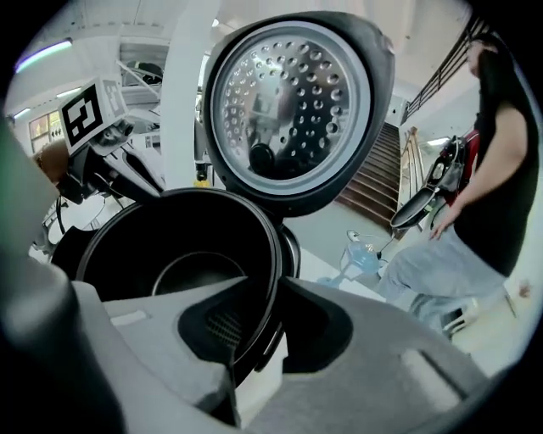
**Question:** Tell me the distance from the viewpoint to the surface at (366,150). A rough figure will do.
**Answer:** 4 inches.

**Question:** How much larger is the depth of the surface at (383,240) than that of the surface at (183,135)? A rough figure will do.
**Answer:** 24 inches.

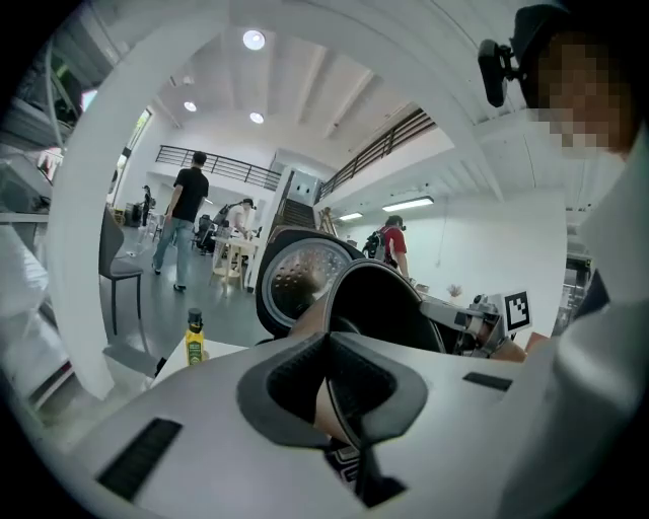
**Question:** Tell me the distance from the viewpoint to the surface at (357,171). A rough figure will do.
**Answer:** 130 inches.

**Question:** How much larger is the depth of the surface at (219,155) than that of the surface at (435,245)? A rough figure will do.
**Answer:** 69 inches.

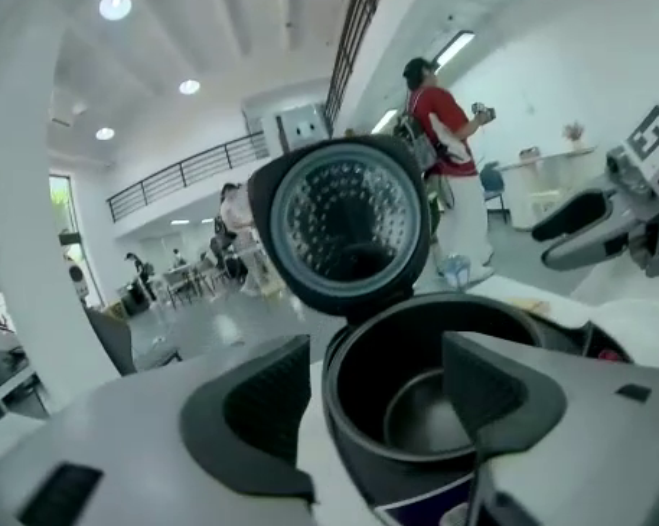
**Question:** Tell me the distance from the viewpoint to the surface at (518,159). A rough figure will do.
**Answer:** 69 inches.

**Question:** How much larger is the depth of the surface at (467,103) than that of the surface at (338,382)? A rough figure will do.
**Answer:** 70 inches.

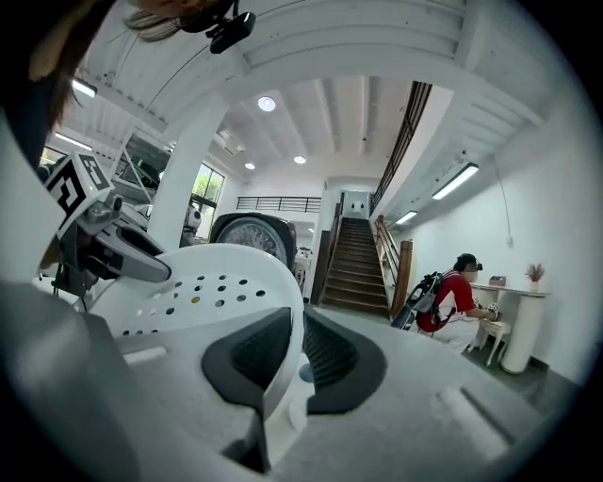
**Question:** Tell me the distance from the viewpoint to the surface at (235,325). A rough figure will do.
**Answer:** 3 inches.

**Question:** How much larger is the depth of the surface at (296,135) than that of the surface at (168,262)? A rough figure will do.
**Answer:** 183 inches.

